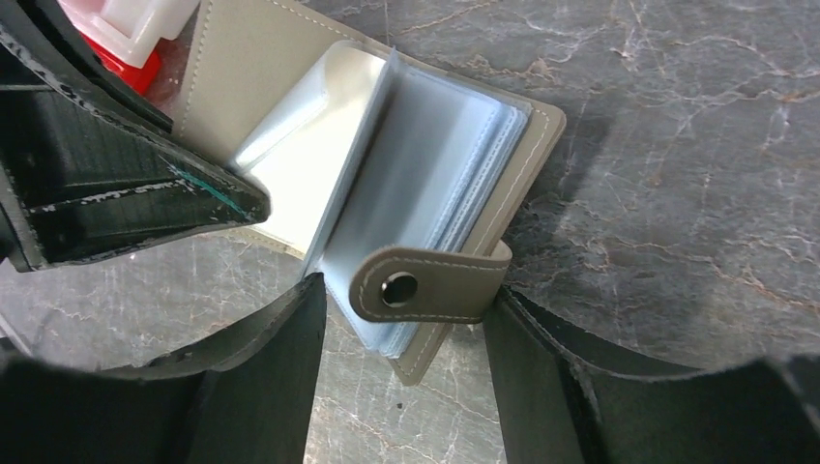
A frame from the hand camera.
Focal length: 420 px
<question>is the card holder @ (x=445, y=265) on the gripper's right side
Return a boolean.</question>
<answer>True</answer>
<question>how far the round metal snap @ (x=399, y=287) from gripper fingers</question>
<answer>Roughly 45 mm</answer>
